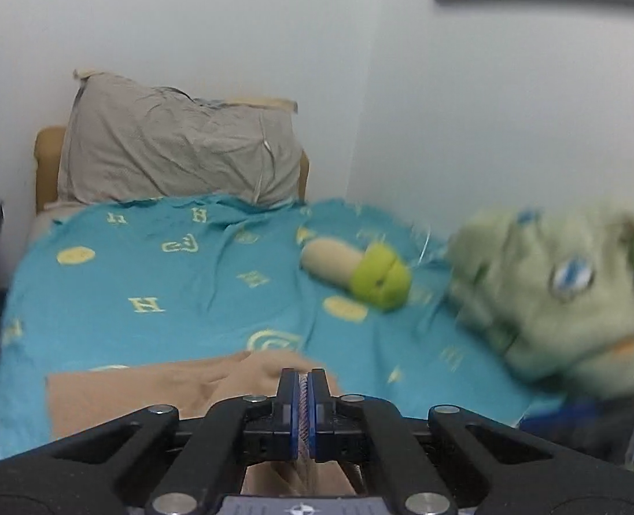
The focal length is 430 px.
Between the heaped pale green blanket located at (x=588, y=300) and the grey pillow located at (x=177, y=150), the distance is 99.2 cm.
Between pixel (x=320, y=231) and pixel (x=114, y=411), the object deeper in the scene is pixel (x=320, y=231).
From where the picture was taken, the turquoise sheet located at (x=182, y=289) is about 63.8 cm away.
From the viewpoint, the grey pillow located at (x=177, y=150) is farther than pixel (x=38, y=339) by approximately 62.5 cm.
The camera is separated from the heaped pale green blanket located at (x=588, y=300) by 49.1 cm.
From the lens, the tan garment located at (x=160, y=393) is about 36.9 cm away.
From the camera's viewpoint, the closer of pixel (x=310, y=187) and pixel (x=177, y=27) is pixel (x=177, y=27).
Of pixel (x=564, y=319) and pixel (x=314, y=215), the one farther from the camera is pixel (x=314, y=215).
